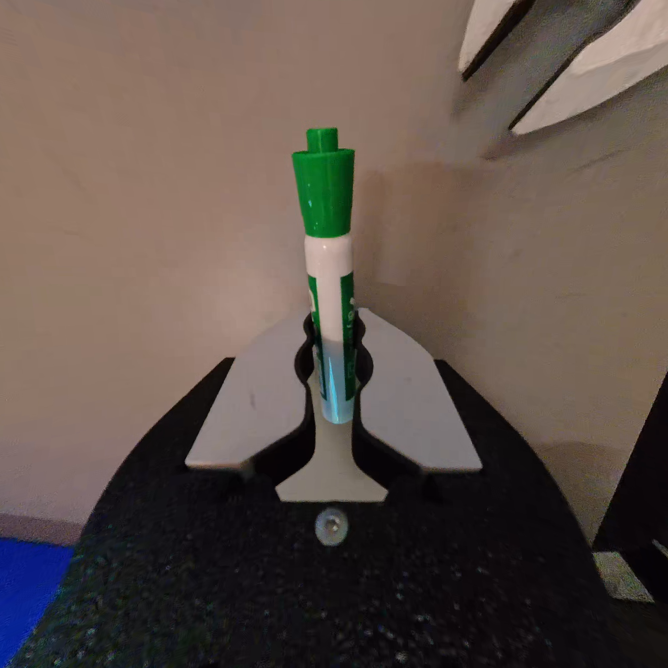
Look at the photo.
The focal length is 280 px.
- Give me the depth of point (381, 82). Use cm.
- 15.1cm.
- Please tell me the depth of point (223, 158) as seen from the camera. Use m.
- 0.160m.
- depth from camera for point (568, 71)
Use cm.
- 8.5cm.
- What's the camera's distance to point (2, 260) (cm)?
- 17.3cm.
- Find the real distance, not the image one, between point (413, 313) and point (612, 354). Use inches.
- 5.4in.
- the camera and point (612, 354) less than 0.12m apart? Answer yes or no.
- No.
